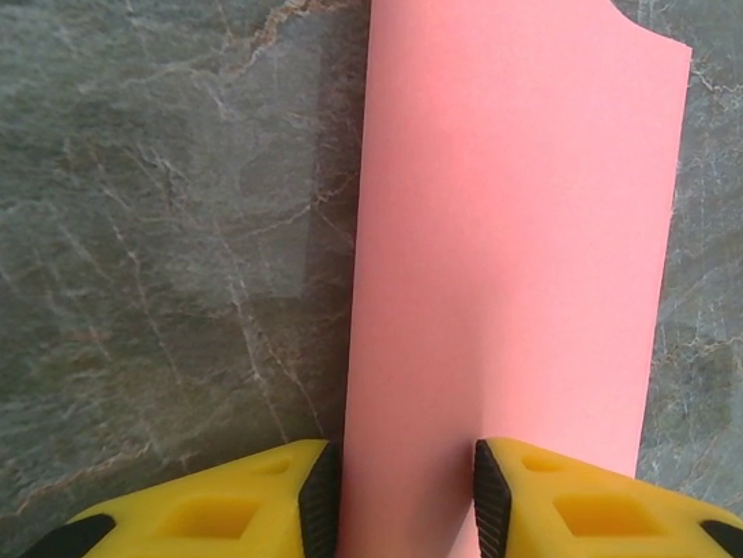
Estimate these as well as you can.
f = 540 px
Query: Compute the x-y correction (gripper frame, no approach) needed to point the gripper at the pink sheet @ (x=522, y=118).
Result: 0.8 in to the right, 2.1 in up
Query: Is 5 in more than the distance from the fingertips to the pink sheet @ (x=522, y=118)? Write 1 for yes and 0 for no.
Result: 1
